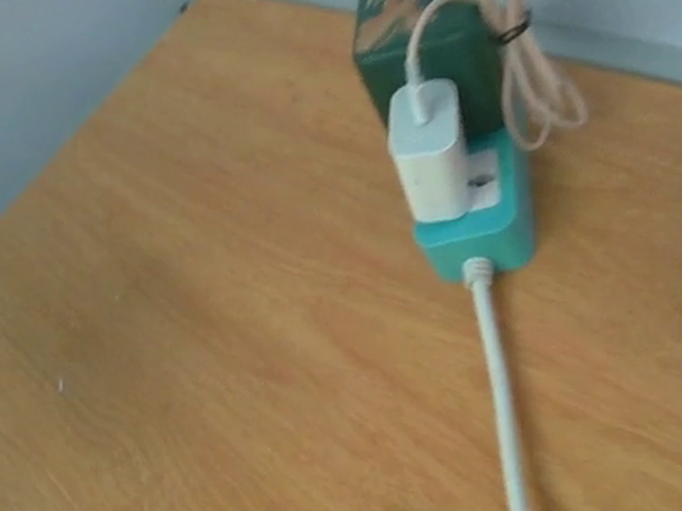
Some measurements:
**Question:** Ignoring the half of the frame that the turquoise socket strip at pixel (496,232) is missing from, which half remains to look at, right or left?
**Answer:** Right

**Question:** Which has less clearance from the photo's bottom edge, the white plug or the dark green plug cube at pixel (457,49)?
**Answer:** The white plug

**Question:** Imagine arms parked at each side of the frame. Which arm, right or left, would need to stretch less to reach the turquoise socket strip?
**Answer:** Right

